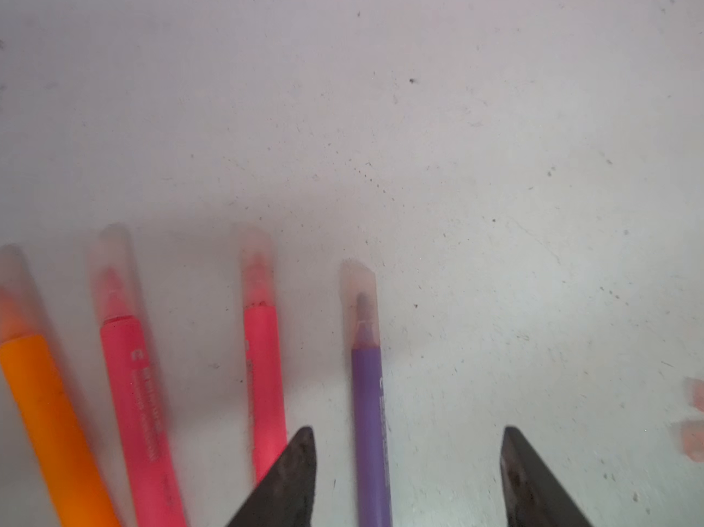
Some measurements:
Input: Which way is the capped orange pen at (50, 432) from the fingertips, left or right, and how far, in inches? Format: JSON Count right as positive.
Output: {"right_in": -5.6}
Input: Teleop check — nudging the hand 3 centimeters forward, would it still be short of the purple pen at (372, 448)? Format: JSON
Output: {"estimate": true}
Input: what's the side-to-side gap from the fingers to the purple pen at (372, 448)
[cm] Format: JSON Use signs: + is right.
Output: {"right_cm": -1.6}
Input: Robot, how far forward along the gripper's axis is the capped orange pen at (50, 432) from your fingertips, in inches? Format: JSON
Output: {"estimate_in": 1.4}
